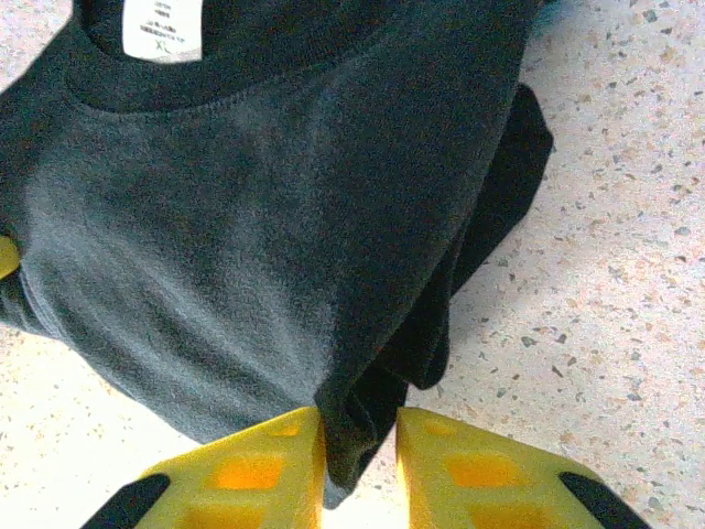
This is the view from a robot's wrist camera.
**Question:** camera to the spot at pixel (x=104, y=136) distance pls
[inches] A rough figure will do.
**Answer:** 7

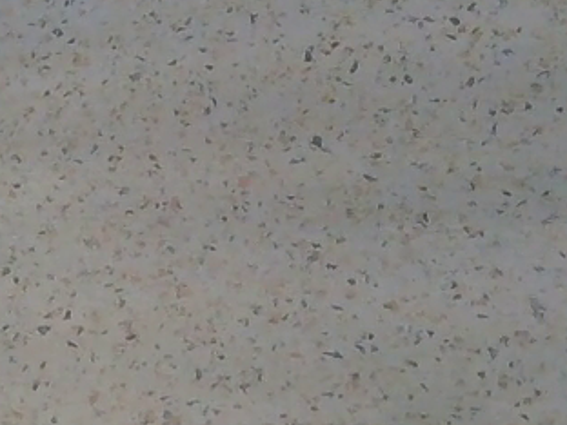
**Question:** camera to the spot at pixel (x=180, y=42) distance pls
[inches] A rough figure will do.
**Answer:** 10

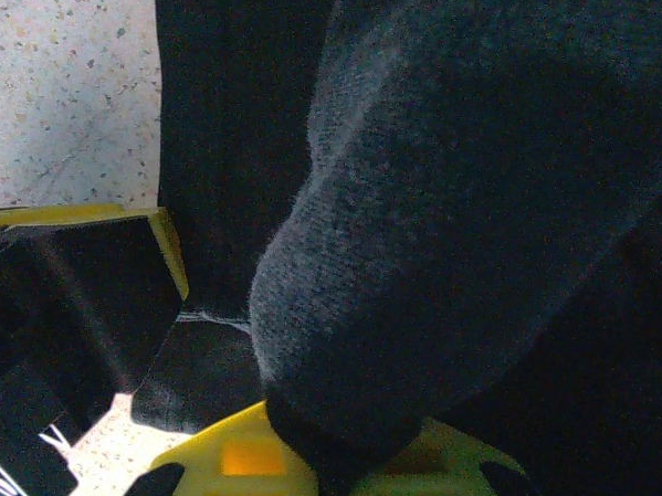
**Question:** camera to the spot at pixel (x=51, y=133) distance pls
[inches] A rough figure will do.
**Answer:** 7

